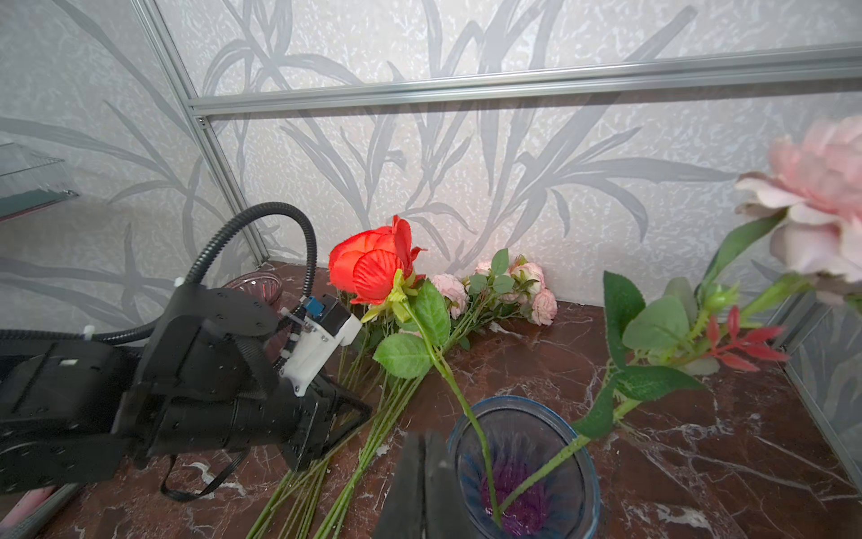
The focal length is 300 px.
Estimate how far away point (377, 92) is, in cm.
53.7
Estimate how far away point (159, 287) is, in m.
0.713
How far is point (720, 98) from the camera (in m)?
0.416
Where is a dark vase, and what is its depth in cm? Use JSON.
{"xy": [555, 511], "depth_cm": 21.3}
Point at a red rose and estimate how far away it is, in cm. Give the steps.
Pixel: (366, 259)
Endpoints: (335, 285), (410, 248)
Span in pixels = √((410 - 335)² + (285 - 248)²) = 84 px
Real span ≈ 6.8 cm
Depth = focal length · real span / span in pixels = 300 · 6.8 / 84 = 24.3 cm
